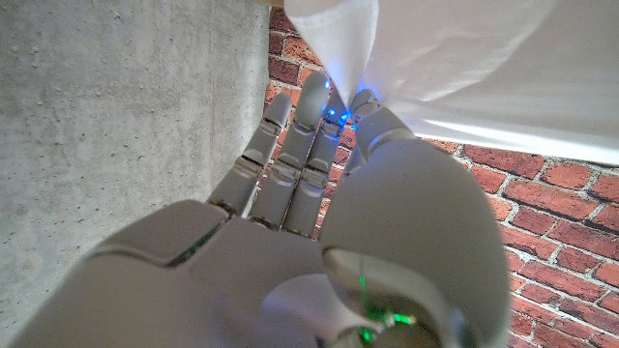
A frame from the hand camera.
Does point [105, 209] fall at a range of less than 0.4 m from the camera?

Nope.

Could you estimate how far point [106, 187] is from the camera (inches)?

About 18.8 in.

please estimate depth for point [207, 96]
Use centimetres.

About 65.6 cm.

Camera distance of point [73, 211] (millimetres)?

About 436 mm.

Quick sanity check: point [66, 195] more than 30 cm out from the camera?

Yep.

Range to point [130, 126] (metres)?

About 0.486 m.

